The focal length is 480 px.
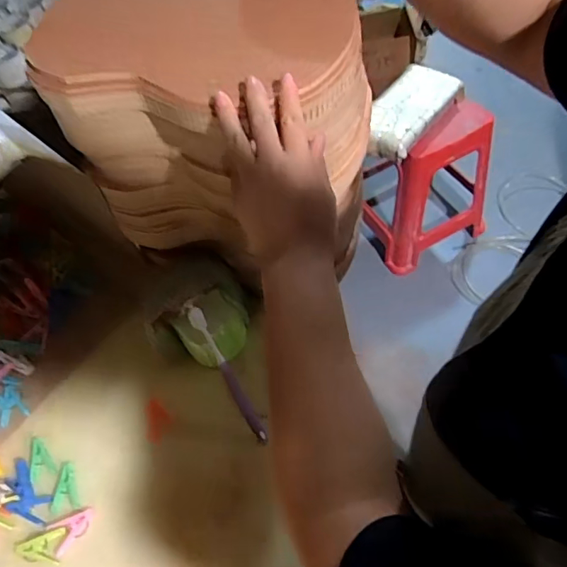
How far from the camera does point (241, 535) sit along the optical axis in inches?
21.41

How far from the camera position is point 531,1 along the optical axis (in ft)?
1.323

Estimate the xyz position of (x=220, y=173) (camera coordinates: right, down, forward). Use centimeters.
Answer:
(-6.1, -10.7, 46.8)

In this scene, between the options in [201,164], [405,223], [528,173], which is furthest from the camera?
[528,173]

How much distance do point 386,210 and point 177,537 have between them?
1473mm

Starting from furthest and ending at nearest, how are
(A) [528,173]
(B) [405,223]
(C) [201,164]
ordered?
(A) [528,173]
(B) [405,223]
(C) [201,164]

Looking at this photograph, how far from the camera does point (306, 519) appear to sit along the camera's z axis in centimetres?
27.6

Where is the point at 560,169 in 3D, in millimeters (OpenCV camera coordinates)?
(942, -387, 1653)

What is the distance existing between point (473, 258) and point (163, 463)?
1339 mm

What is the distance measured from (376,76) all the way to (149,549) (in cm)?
175.7

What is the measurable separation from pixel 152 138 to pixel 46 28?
0.500 feet

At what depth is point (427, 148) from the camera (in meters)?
1.268

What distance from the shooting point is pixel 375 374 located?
4.871ft

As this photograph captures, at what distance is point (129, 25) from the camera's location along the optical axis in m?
0.515

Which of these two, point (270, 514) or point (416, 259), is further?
point (416, 259)

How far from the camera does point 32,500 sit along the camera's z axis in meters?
0.569

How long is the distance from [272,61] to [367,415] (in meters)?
0.403

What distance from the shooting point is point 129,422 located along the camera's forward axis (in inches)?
23.47

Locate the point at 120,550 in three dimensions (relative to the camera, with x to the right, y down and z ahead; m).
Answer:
(-0.182, 0.299, 0.537)

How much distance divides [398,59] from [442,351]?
1.032m

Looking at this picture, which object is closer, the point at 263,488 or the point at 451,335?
the point at 263,488

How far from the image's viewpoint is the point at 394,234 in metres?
1.530

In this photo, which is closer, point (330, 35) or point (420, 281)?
point (330, 35)
